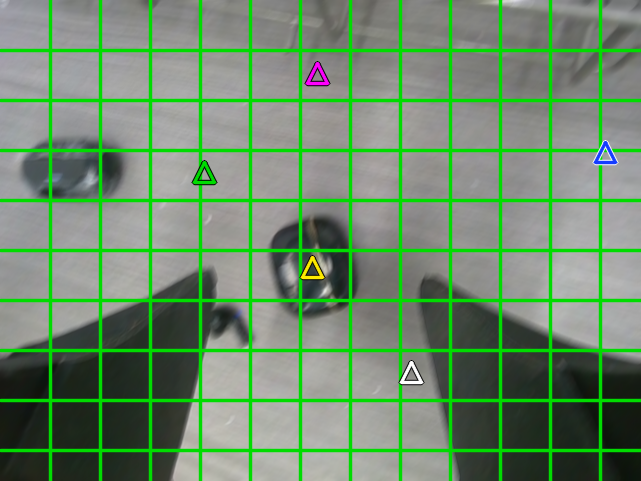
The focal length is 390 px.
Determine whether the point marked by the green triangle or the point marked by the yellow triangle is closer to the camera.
The point marked by the yellow triangle
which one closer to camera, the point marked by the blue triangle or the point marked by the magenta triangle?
The point marked by the blue triangle
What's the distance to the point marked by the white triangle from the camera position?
21.6 centimetres
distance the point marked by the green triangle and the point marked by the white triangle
17.2 centimetres
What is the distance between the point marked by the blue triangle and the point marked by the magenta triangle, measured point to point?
16.1 centimetres
